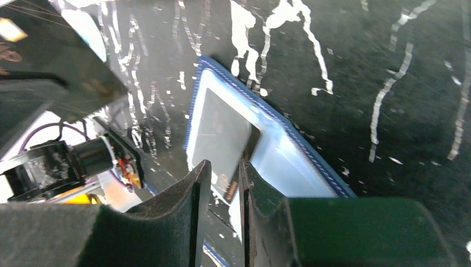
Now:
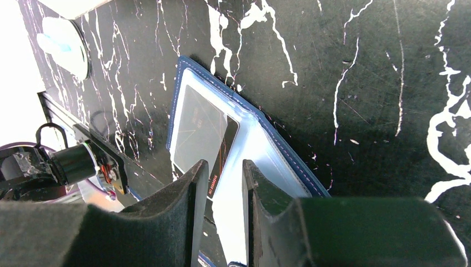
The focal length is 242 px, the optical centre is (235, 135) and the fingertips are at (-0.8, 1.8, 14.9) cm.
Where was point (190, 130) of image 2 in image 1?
[210, 134]
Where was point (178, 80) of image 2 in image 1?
[197, 80]
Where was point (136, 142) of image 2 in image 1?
[153, 139]
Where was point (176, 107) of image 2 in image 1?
[195, 108]
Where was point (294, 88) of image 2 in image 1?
[327, 96]
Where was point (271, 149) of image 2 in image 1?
[300, 160]
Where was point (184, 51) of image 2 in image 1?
[205, 50]
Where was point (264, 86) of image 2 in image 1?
[293, 92]
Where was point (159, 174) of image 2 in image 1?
[175, 173]
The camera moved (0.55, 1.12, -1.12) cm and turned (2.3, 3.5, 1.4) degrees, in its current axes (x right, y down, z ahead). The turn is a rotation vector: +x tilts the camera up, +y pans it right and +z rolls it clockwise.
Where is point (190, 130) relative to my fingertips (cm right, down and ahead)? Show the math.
Match in image 1: (210, 134)
Lens distortion: small
Without the rotation = (210, 134) rotated by (-2.3, -3.5, -1.4) degrees = (195, 145)
Shift in y = 145 - 130 = 15 px
Pixels from centre = 145 - 135 = 10 px
Depth = (focal length · move down - pixels from centre · move ahead) / shift = (242 · 1.12 - 10 · (-1.12)) / 15 = (271.04 - (-11.2)) / 15 = 282.24 / 15 = 18.8 cm
Right of the camera = (x - centre x) · depth / focal length = (190 - 235) · 18.8 / 242 = -3.5 cm
Down from the camera = (y - centre y) · depth / focal length = (130 - 135) · 18.8 / 242 = -0.4 cm
From the fingertips = (right, down, depth) - fingertips = (-3.5, -0.4, 18.8) - (-0.8, 1.8, 14.9) = (-2.7, -2.2, 3.9) cm
Between the fingers? no
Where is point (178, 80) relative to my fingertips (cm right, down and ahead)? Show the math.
Match in image 1: (197, 80)
Lens distortion: small
Without the rotation = (197, 80) rotated by (-2.3, -3.5, -1.4) degrees = (181, 91)
Shift in y = 91 - 80 = 11 px
Pixels from centre = 91 - 135 = -44 px
Depth = (focal length · move down - pixels from centre · move ahead) / shift = (242 · 1.12 - (-44) · (-1.12)) / 11 = (271.04 - 49.28) / 11 = 221.76 / 11 = 20.2 cm
Right of the camera = (x - centre x) · depth / focal length = (178 - 235) · 20.2 / 242 = -4.8 cm
Down from the camera = (y - centre y) · depth / focal length = (80 - 135) · 20.2 / 242 = -4.6 cm
From the fingertips = (right, down, depth) - fingertips = (-4.8, -4.6, 20.2) - (-0.8, 1.8, 14.9) = (-4.0, -6.4, 5.3) cm
Between the fingers? no
